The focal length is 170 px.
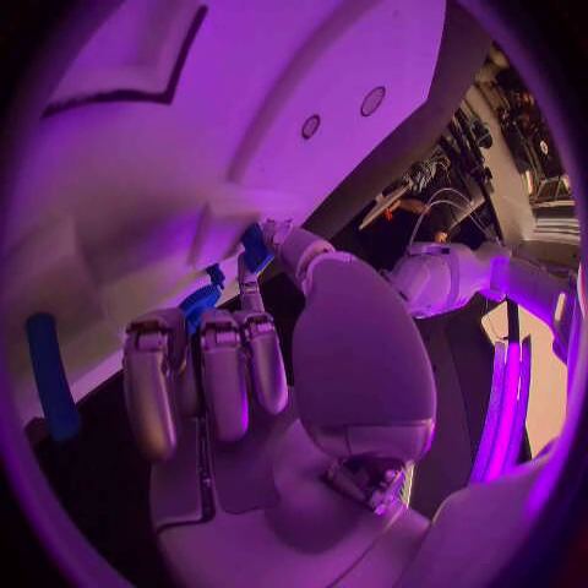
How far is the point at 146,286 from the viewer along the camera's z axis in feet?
0.30

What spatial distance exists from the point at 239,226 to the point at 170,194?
57mm

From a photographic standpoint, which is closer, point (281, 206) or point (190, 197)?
point (190, 197)

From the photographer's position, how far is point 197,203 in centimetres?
7.4

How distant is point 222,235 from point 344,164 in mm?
130

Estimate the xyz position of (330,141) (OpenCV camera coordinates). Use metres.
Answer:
(0.028, -0.084, 0.093)

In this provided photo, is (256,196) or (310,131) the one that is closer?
(310,131)

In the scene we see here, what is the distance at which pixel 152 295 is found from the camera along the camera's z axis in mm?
107

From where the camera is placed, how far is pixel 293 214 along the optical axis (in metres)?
0.17

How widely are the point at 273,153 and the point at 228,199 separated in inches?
1.31

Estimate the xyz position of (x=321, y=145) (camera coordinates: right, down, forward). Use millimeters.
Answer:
(21, -79, 91)

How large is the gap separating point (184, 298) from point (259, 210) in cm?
11.6

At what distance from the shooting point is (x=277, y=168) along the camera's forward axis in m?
0.09

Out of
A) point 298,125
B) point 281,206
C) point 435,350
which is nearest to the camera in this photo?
point 298,125

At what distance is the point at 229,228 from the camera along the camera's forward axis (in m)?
0.10

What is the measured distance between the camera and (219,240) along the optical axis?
107 millimetres

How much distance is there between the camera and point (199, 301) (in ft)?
0.53

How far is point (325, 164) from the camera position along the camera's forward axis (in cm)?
11.8

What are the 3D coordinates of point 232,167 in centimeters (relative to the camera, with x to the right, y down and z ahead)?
(-2.9, -5.1, 7.1)

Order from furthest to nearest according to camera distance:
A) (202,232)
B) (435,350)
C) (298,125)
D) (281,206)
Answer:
1. (435,350)
2. (281,206)
3. (202,232)
4. (298,125)

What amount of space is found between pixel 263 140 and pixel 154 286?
0.11m

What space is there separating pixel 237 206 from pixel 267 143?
3.8 centimetres

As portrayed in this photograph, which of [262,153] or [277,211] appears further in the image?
[277,211]
